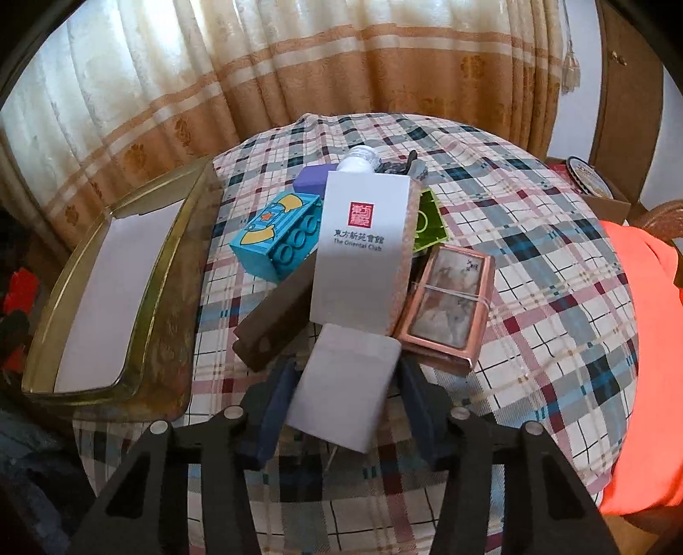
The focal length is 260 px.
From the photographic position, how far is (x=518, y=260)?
145 millimetres

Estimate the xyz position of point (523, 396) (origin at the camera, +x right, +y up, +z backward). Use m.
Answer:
(0.085, -0.048, -0.096)

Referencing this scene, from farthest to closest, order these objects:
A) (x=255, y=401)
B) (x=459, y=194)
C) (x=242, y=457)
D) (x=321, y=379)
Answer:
(x=459, y=194) > (x=321, y=379) > (x=255, y=401) > (x=242, y=457)

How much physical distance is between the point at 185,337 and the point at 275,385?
0.306ft

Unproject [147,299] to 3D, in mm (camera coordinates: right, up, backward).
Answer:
(-109, -3, -116)

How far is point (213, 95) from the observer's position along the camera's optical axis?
411 mm

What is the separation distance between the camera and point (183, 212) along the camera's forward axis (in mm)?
174

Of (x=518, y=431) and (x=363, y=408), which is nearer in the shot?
(x=518, y=431)

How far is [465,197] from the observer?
0.637ft

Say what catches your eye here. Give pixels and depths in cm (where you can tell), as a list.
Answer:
- tray (157, 273): 13.1 cm
- orange cushion (644, 341)
- purple block (313, 179): 21.8 cm
- red seal (361, 214): 11.1 cm
- brown block (273, 320): 12.9 cm
- blue toy brick (278, 238): 15.6 cm

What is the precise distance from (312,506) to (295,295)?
0.105 m

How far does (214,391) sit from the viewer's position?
133mm

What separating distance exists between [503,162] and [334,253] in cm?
22.9

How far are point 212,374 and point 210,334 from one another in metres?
0.031

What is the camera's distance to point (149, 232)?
25.0 cm

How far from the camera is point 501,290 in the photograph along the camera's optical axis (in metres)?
0.137

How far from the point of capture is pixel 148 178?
54.1 centimetres

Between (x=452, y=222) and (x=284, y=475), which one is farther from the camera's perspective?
(x=452, y=222)
